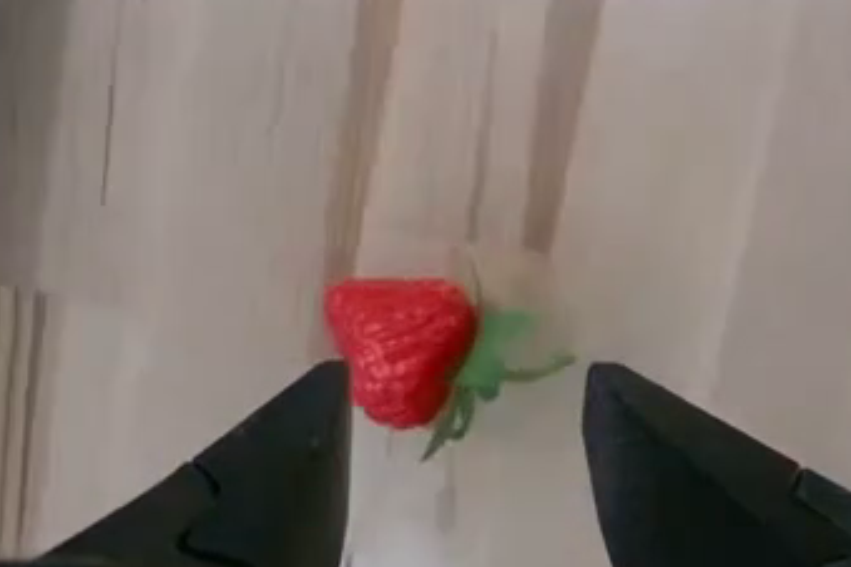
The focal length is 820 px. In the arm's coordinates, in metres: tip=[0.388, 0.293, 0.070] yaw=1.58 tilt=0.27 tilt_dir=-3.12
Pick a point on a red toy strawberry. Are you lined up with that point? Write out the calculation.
Red toy strawberry: at (422, 342)
Going straight down, the gripper lands at: (464, 338)
Error right in the image: about -0.008 m
Error up in the image: about 0.000 m
Image right, in the arm's axes = (cos(yaw), sin(yaw)) = (cos(1.58), sin(1.58)) = (-0.009, 1.000)
Image up, in the arm's axes = (-sin(yaw), cos(yaw)) = (-1.000, -0.009)
Move = error right * image right + error up * image up = -0.008 * (-0.009, 1.000) + 0.000 * (-1.000, -0.009) = (0.000, -0.008) m
Target = tip + move = (0.388, 0.293) + (0.000, -0.008) = (0.388, 0.285) m
Distance to move = sqrt(0.000^2 + (-0.008)^2) = 0.008 m
Lined up (within 0.02 m)? 0.008 < 0.02, so yes
